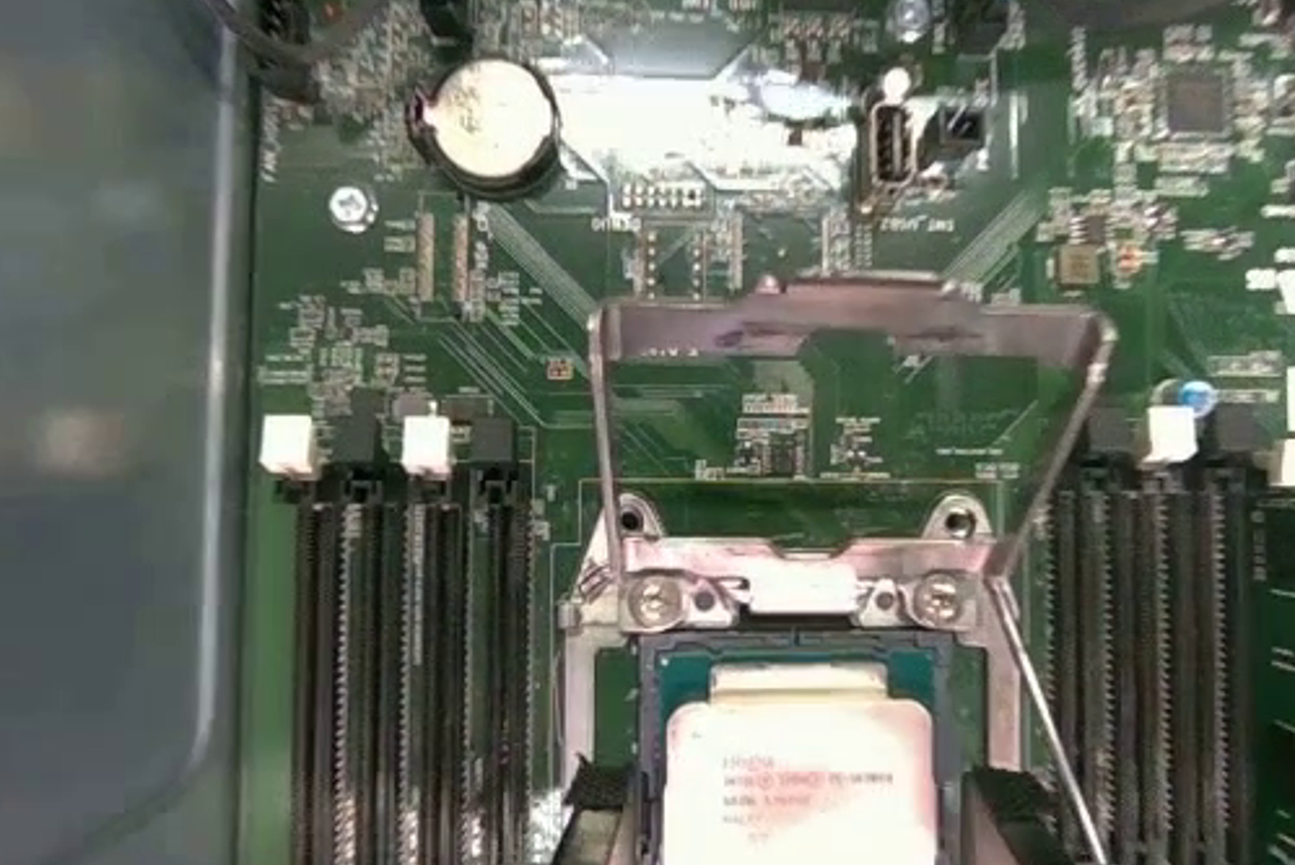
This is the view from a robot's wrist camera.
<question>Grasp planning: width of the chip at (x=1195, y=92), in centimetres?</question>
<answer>about 1.2 centimetres</answer>
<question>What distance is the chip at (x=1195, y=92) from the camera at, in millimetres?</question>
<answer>about 182 millimetres</answer>
